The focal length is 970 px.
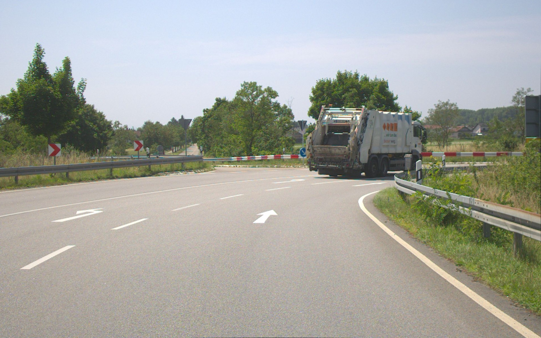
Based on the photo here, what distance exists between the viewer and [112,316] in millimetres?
8836

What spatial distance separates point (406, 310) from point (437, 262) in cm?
401

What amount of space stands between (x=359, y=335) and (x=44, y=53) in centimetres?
5033

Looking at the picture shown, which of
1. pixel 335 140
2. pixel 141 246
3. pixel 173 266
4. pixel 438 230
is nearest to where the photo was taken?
pixel 173 266

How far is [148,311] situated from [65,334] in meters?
1.27

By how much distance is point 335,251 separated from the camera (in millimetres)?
14496

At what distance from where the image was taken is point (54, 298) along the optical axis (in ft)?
32.0

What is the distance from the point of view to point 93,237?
16.4 m

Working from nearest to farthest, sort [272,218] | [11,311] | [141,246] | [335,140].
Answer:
1. [11,311]
2. [141,246]
3. [272,218]
4. [335,140]

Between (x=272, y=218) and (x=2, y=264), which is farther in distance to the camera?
(x=272, y=218)

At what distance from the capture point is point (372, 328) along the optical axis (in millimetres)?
8351

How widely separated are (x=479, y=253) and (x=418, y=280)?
6.36ft

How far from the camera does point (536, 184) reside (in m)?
30.6

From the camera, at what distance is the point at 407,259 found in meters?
13.5

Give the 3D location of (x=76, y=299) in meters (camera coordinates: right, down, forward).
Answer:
(-1.96, 1.36, 9.82)

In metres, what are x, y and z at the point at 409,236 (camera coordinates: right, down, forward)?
(2.51, 1.26, 17.25)

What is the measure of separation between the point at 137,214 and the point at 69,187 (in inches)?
507

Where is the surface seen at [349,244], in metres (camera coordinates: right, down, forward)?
(1.31, 1.27, 15.58)

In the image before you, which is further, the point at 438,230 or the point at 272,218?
the point at 272,218

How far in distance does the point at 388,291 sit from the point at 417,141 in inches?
1692

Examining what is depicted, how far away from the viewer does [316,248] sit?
590 inches

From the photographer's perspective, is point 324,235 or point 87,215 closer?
point 324,235

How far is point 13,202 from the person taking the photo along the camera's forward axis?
2697 centimetres
